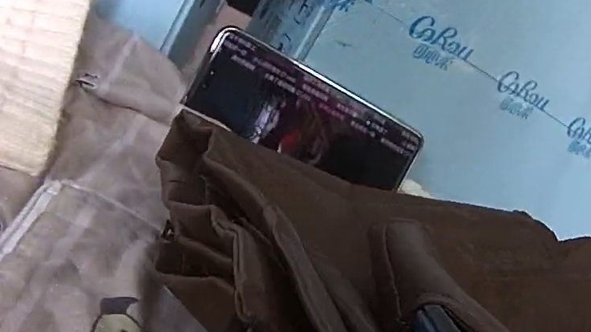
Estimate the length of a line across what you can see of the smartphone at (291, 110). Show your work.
Physical span: about 15.8 cm
Edge pixels: (201, 63), (409, 171)
Span in pixels = sqrt((409 - 201)^2 + (171 - 63)^2) = 234 px
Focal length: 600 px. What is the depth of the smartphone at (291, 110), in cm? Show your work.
Distance = focal length * physical span / span in pixels = 600 * 15.8 / 234 = 40.5 cm
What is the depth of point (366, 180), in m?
0.406
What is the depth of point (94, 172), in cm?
25.2
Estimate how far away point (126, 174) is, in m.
0.268
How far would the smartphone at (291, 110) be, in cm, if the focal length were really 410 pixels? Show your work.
Distance = focal length * physical span / span in pixels = 410 * 15.8 / 234 = 27.7 cm
